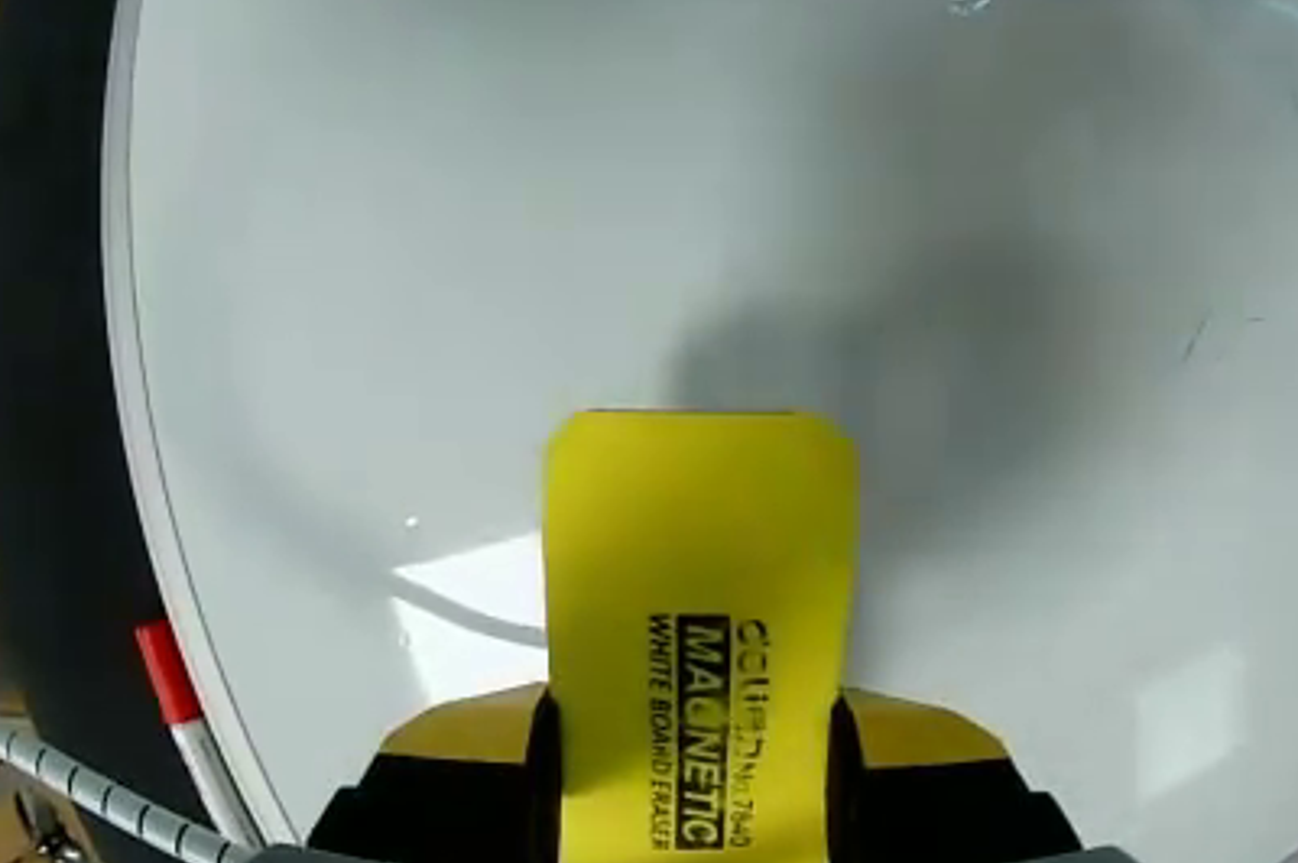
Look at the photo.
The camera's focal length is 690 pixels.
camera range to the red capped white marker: 173 mm
